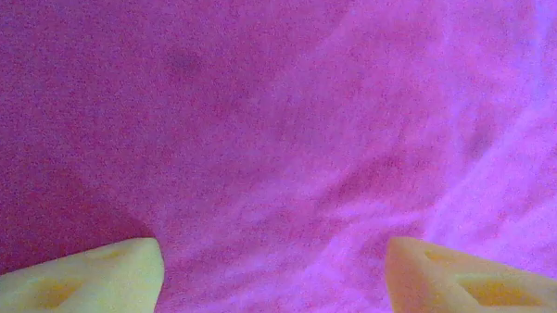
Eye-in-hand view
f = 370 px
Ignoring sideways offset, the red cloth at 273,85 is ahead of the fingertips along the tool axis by 0.010 m.
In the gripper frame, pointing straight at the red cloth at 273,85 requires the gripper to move up.
